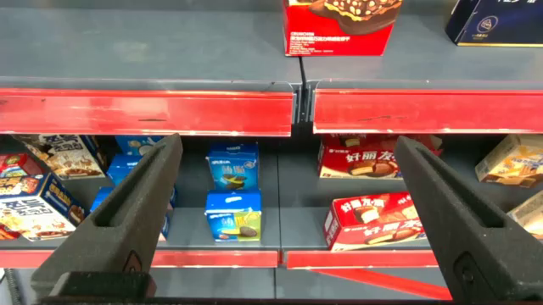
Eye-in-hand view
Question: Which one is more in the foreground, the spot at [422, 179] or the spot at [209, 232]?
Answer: The spot at [422, 179]

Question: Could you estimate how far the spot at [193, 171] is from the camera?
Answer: 684 millimetres

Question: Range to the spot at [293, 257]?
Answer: 587 millimetres

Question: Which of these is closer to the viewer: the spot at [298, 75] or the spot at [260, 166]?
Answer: The spot at [298, 75]

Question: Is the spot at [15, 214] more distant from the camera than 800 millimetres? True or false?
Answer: False

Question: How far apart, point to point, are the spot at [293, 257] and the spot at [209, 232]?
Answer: 185 millimetres

